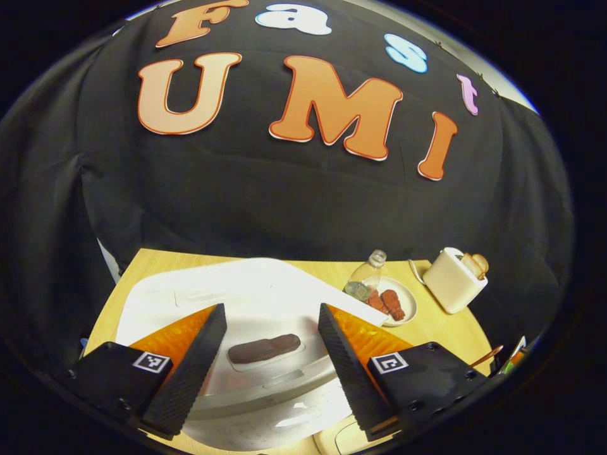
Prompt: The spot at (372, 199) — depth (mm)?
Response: 610mm.

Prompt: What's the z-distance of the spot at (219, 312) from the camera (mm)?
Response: 132mm.

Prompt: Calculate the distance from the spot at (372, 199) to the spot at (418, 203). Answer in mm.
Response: 216mm.

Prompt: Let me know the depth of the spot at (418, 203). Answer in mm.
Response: 657mm.

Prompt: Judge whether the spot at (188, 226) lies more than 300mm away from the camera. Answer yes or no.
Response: Yes.

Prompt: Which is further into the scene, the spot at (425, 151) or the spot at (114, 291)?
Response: The spot at (425, 151).

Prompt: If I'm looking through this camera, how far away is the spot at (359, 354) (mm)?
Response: 84mm.

